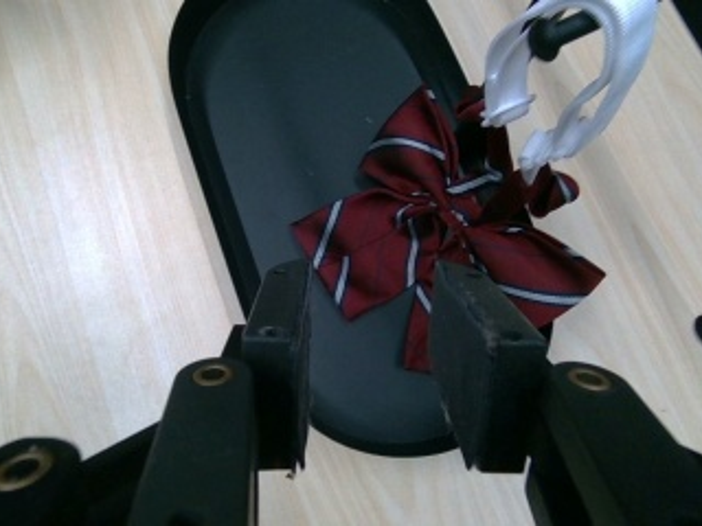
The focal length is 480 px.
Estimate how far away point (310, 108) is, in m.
0.287
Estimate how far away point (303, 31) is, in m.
0.296
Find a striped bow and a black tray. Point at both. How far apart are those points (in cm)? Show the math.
Striped bow: at (442, 211), depth ≈ 23.6 cm
Black tray: at (297, 71), depth ≈ 29.1 cm
Difference in the image plane ≈ 11.9 cm
Depth difference = 29.1 - 23.6 = 5.5 cm
Total distance = √(difference in the image plane² + depth difference²) = √(11.9² + 5.5²) = 13.1 cm
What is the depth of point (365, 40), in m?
0.296
